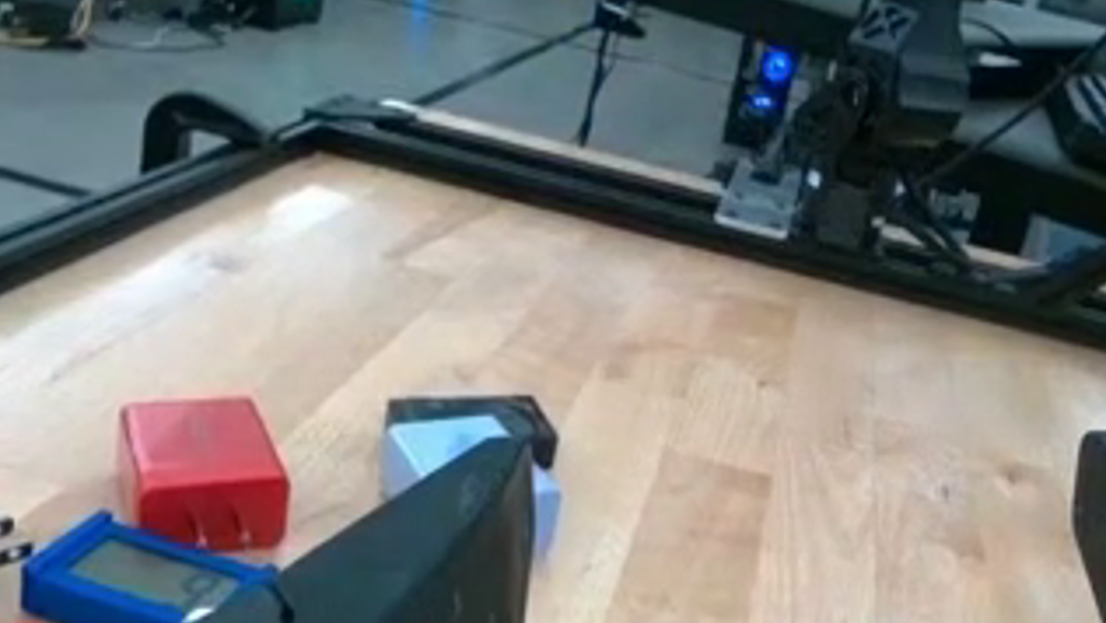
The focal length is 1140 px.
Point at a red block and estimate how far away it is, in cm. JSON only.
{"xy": [201, 460], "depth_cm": 37.0}
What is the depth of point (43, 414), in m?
0.421
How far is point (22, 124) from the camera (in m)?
3.054
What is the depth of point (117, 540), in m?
0.344
